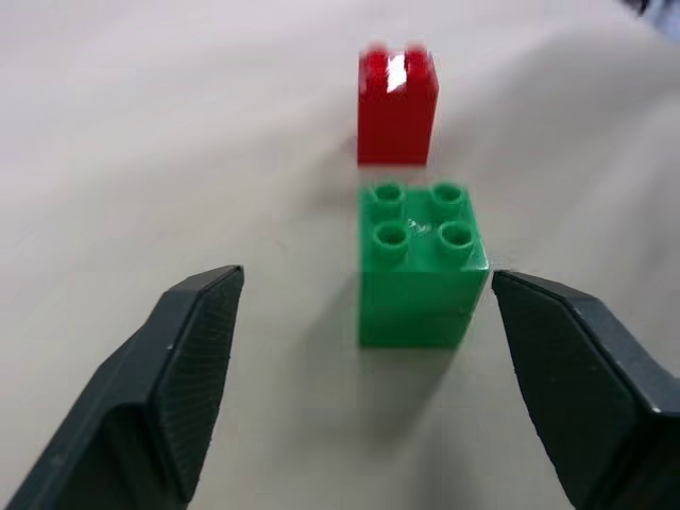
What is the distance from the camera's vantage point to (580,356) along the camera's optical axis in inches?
2.68

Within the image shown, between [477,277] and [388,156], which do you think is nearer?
[477,277]

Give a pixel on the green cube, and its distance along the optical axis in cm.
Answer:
[420,260], 11.2 cm

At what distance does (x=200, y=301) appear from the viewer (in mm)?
75

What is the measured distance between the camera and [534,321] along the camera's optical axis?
85 mm

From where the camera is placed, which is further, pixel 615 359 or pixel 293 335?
pixel 293 335

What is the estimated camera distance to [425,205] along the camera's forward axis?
125mm

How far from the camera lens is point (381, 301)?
0.389ft

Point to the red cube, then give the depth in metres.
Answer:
[395, 106], 0.185 metres

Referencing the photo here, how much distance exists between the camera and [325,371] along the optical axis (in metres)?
0.126

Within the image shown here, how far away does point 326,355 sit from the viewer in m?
0.130

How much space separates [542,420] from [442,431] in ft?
0.125

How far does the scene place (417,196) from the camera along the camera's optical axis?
128 millimetres

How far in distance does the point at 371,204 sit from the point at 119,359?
79mm

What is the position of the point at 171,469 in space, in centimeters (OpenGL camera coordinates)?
(-2.6, -3.3, -6.3)

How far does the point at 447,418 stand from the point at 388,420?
0.016 meters

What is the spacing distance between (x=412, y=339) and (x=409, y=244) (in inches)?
1.26

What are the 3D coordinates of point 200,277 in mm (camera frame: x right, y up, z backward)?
(-31, -5, -93)

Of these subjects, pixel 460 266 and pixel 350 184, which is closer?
pixel 460 266
